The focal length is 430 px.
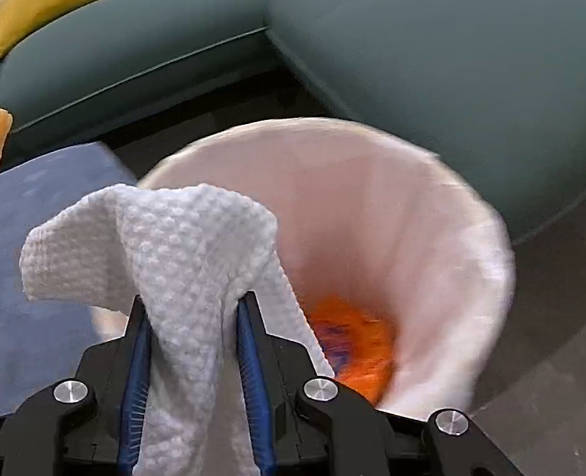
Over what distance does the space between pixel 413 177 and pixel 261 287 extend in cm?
21.8

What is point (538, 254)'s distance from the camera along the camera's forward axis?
0.842 metres

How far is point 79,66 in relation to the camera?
82.4 cm

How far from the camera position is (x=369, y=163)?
33.4cm

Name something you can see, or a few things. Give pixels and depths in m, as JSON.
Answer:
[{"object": "white tissue", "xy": [193, 291], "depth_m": 0.112}]

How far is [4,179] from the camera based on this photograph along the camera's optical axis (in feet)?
1.562

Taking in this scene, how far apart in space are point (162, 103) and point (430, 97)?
2.162ft

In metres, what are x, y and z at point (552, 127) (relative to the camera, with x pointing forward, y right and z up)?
(0.512, 0.368, 0.138)

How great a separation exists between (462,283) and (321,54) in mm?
602

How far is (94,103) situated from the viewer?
2.843 feet

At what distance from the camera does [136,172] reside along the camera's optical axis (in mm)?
1106

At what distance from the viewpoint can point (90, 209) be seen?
111 mm

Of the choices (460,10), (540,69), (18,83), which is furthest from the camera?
(18,83)

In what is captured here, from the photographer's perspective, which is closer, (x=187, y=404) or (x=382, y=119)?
(x=187, y=404)

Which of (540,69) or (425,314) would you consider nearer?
(425,314)

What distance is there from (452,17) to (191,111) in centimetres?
82.3

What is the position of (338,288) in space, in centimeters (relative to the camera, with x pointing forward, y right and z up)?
(42.2, 4.6, -4.9)

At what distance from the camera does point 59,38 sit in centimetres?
86.1
